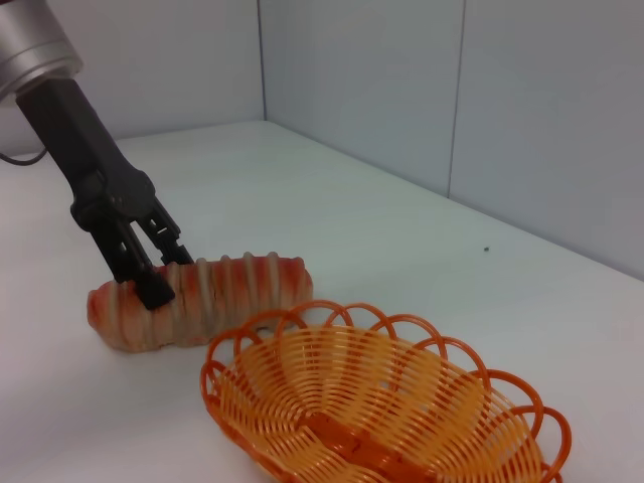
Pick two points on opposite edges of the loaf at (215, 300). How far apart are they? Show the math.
Actual size: about 14.6 cm
Edges: (88, 316), (312, 289)
Size in pixels = sqrt((312 - 88)^2 + (316 - 289)^2) = 226 px
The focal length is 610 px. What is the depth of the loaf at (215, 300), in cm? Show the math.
Depth = focal length * actual size / size in pixels = 610 * 14.6 / 226 = 39.4 cm
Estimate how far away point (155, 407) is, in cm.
34.2
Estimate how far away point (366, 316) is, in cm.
42.4
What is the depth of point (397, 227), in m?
0.568
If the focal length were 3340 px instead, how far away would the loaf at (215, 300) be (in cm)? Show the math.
Depth = focal length * actual size / size in pixels = 3340 * 14.6 / 226 = 215.8 cm
